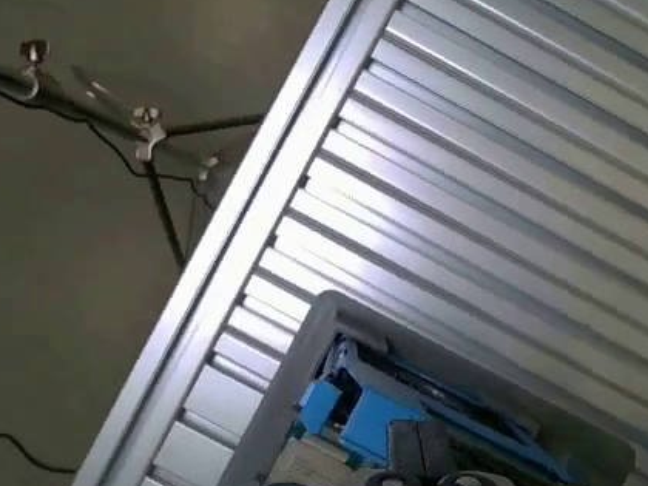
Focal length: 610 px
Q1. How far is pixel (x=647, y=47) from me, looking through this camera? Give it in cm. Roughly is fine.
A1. approximately 35 cm

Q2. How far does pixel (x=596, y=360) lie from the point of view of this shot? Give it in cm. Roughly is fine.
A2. approximately 36 cm

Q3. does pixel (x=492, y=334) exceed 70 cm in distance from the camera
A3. no

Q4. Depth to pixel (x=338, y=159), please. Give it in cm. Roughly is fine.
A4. approximately 37 cm

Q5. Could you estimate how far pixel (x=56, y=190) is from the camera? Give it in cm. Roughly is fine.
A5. approximately 124 cm

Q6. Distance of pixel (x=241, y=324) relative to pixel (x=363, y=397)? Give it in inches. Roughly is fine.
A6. approximately 7 in

